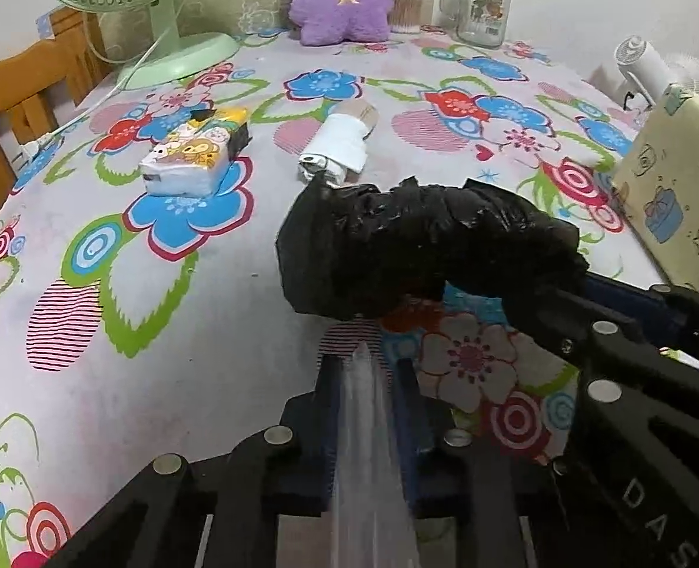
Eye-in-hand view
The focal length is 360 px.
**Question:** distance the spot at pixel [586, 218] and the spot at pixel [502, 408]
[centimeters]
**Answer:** 14.3 centimeters or so.

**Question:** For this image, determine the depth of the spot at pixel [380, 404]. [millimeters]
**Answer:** The camera is 107 millimeters from the spot at pixel [380, 404].

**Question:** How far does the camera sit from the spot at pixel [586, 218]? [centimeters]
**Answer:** I'd say 19.0 centimeters.

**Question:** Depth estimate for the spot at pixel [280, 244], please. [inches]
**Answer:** Depth: 5.0 inches.

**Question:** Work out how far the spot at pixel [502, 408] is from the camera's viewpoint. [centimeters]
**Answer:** 12.5 centimeters.

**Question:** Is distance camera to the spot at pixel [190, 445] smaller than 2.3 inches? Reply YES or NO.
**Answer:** NO.

